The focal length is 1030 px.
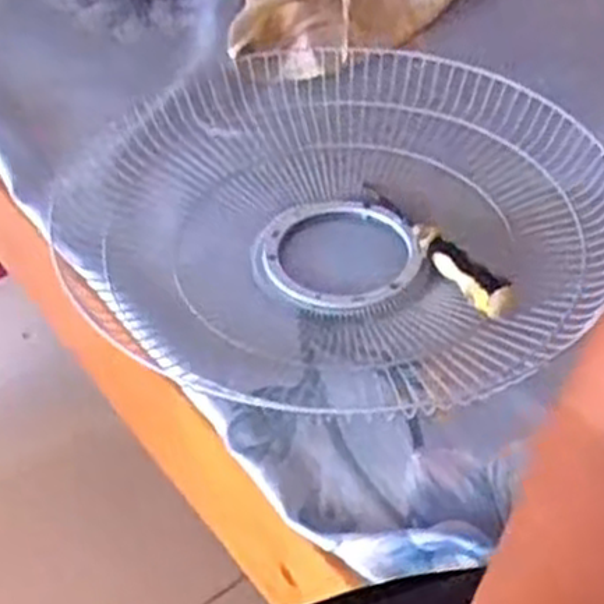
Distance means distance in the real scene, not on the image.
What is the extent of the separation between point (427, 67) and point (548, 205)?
0.586ft

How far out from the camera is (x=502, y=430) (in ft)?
2.228

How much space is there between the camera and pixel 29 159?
0.954 metres

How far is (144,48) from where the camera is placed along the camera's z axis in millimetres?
1084

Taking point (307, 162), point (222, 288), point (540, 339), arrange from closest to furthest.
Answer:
point (540, 339) < point (222, 288) < point (307, 162)

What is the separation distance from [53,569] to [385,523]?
25.35 inches

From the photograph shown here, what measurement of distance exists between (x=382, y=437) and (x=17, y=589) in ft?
2.086

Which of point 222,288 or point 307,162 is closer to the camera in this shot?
point 222,288

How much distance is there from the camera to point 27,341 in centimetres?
129.7

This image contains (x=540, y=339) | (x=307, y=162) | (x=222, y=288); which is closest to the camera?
(x=540, y=339)

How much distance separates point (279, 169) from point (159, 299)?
0.183 metres

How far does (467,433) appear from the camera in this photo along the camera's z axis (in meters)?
0.677

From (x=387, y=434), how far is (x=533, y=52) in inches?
20.75

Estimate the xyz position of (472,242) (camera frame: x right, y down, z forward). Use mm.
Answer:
(136, -49, 814)

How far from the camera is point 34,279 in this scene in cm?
94.7

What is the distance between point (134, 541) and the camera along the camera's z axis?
1.210 metres

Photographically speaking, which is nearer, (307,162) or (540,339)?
(540,339)

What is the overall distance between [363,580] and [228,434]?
0.466 feet

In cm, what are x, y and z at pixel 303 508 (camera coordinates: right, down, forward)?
(0.2, 12.9, 66.1)

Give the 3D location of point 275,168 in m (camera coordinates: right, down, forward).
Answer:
(-0.022, -0.116, 0.879)

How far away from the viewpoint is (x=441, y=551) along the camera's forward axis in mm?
600

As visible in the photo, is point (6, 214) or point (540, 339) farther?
point (6, 214)

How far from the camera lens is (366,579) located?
23.95 inches
